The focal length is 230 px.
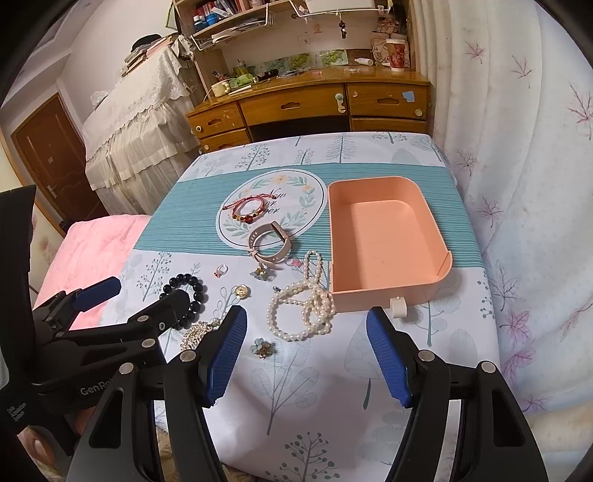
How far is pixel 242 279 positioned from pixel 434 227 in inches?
10.25

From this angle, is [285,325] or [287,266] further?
[287,266]

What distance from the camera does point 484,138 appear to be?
34.5cm

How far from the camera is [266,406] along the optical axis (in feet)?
0.666

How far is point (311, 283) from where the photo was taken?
0.272 meters

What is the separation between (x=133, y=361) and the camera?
2.70 inches

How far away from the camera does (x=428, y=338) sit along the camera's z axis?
0.688ft

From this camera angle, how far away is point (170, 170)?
1.148 metres

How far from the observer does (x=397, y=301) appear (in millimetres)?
214

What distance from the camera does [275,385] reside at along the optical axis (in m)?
0.216

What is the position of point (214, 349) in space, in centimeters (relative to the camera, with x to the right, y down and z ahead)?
(-3.7, 3.8, 8.1)

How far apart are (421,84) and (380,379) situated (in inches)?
38.56

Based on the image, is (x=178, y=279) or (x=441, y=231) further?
(x=178, y=279)

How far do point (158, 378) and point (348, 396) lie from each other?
0.625 feet

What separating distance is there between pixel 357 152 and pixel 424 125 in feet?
2.012

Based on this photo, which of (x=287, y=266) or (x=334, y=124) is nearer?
(x=287, y=266)

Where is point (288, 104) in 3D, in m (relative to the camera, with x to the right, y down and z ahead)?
(-0.077, -0.668, 0.847)
